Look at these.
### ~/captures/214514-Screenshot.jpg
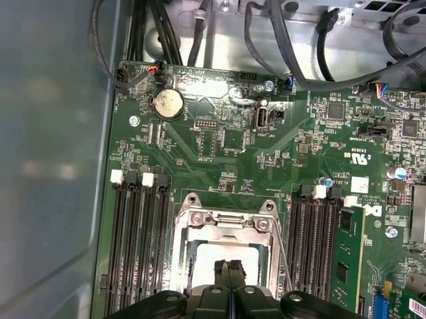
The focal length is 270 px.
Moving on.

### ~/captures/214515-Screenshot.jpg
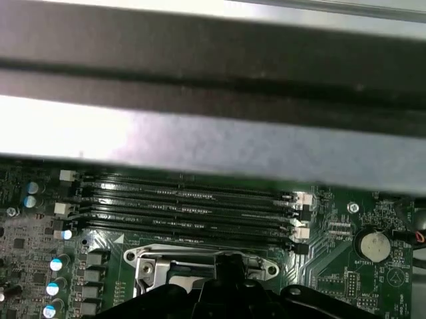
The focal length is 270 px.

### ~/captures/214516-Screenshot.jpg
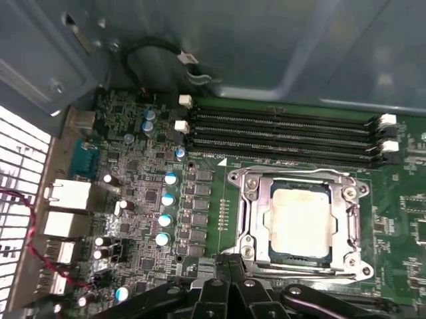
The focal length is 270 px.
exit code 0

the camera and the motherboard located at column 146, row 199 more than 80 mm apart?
yes

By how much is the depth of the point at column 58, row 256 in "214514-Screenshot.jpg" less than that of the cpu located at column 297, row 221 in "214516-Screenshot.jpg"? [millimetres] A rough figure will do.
40

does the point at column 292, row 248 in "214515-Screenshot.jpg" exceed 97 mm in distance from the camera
yes

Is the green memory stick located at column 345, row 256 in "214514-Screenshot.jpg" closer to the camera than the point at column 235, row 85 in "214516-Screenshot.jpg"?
yes

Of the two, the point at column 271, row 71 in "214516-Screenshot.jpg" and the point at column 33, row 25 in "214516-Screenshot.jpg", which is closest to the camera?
point at column 33, row 25 in "214516-Screenshot.jpg"

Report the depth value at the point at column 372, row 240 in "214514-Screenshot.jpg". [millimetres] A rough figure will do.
193

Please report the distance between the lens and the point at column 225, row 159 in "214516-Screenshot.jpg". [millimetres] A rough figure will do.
197

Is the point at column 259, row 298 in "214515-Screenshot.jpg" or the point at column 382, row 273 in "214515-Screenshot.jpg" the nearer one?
point at column 259, row 298 in "214515-Screenshot.jpg"

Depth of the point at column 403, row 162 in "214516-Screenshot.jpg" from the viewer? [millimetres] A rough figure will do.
197

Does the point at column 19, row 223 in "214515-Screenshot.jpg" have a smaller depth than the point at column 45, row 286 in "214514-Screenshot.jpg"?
no

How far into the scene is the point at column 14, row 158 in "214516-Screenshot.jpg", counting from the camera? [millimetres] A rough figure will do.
134

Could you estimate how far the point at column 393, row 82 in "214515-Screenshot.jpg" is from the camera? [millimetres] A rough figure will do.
30

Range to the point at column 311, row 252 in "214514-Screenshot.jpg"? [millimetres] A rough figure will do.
187

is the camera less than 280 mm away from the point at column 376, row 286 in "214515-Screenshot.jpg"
yes

